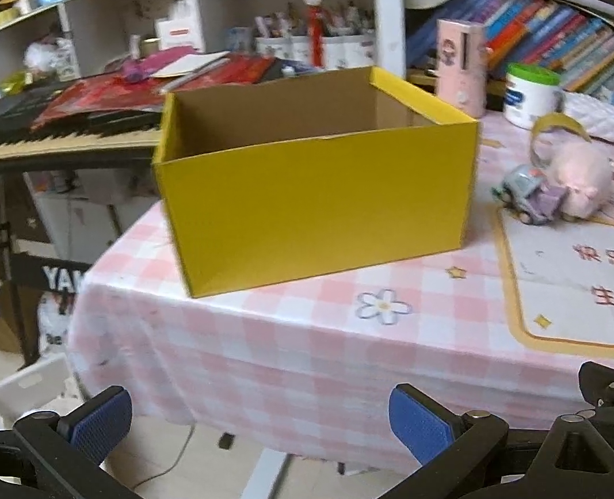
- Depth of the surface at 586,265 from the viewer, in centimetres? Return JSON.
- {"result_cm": 34.5}
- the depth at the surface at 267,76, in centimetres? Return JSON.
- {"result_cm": 75.0}
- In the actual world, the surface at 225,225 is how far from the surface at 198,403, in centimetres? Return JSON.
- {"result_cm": 22.4}
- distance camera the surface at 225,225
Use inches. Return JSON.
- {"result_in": 11.7}
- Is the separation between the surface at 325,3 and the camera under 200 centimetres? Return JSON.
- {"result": true}
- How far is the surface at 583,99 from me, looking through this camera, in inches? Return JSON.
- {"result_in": 24.3}
